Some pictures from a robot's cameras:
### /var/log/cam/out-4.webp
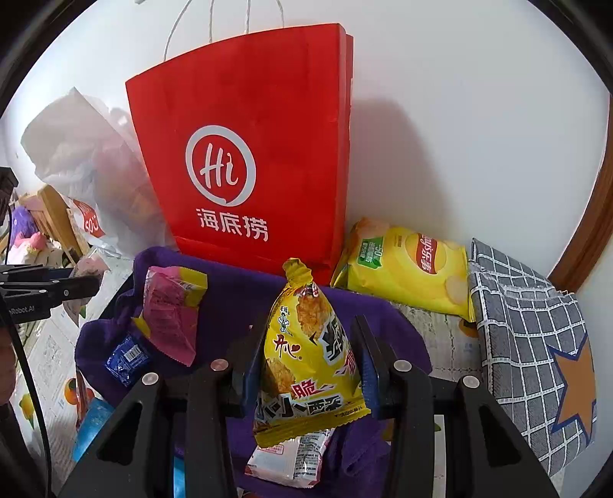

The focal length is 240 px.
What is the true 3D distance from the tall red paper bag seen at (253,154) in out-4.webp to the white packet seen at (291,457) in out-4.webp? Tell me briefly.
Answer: Somewhere around 24.7 centimetres.
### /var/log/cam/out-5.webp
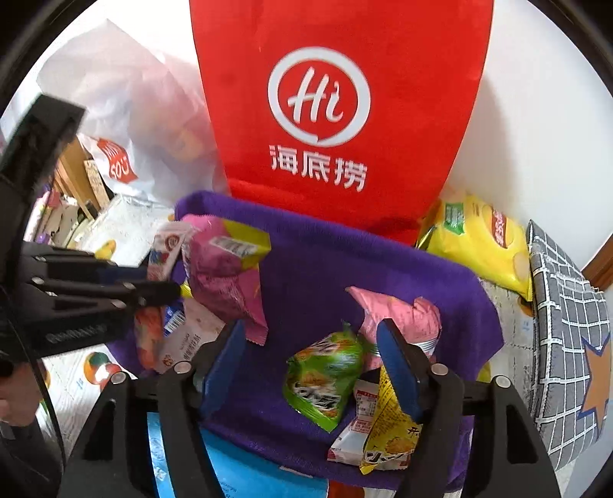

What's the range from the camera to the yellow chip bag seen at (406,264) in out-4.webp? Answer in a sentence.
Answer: Its depth is about 25.7 centimetres.
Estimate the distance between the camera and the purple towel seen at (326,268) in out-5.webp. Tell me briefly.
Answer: Close to 23.5 centimetres.
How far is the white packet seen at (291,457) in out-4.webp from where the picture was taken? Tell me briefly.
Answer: 13.6 centimetres or so.
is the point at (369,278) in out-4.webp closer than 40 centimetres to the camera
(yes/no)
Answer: yes
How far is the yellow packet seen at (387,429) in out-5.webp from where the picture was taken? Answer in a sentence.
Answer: The depth is 10.8 centimetres.
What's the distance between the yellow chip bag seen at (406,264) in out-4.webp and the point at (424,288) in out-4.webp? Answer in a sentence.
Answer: I'd say 3.5 centimetres.
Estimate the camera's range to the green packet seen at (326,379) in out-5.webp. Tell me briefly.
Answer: 14.5 centimetres.
